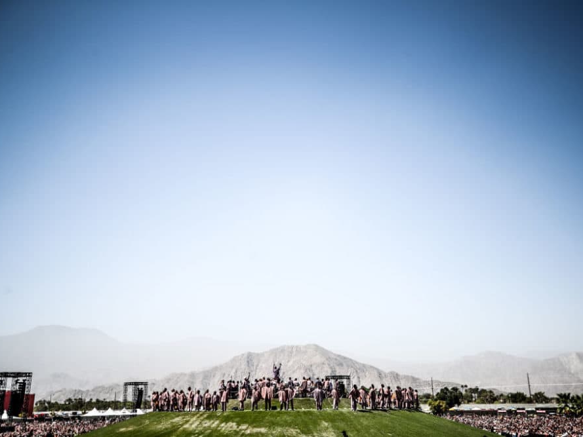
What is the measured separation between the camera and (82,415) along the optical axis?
64.1m

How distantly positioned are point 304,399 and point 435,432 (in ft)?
38.2

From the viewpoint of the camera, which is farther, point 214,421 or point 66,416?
point 66,416

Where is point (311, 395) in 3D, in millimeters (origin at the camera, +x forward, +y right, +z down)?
(37651, 1767, 16019)

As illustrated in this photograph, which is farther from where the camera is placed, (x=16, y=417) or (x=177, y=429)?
(x=16, y=417)

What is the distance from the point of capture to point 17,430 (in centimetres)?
4627

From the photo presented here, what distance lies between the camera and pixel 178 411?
32659mm

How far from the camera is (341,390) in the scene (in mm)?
39470

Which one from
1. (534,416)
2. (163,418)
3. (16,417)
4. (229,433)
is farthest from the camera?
(16,417)

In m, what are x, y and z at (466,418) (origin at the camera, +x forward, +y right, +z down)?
(51.30, 21.42, 24.79)

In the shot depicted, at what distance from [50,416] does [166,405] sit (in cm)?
4288

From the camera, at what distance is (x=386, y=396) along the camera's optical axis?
3272cm

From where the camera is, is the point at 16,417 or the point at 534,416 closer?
the point at 534,416

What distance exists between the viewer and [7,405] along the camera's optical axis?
69.3m

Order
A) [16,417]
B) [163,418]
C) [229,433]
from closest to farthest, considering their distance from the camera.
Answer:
[229,433] → [163,418] → [16,417]

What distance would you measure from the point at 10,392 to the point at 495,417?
227 feet

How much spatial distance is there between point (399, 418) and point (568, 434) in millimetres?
18470

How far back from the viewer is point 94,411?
2523 inches

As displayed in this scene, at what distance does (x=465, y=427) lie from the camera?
1267 inches

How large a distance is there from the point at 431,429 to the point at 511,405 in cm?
5719

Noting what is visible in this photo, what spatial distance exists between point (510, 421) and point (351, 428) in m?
29.6

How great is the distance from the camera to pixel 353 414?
28.7 m

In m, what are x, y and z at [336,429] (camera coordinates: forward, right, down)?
(25.60, 2.72, 12.98)
